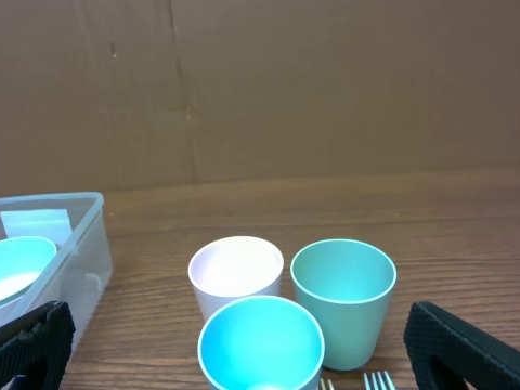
Input: Which vertical adjustment, up or down in the camera picture, aims the jaws straight at the blue cup located at (260, 337)?
Output: Down
Input: Along the gripper's pointing direction, would the blue cup located at (260, 337) lie beyond a 6 cm advance?
Output: Yes
Input: Could you work out how far sideways the hand must move to line up with the green cup located at (341, 270)?
Output: 9.2 cm to the right
Input: I need the approach-axis distance from the fingertips to the pink cup located at (235, 265).
Output: About 19.0 cm
Input: The blue cup located at (260, 337), left of the hand or right of it?
Output: Right
Input: How far does the TCP still need to travel forward to reach the level of the green cup located at (341, 270)?
Output: About 17.9 cm
Input: How far is the fingertip position from the container located at (60, 217)?
Output: About 36.8 cm
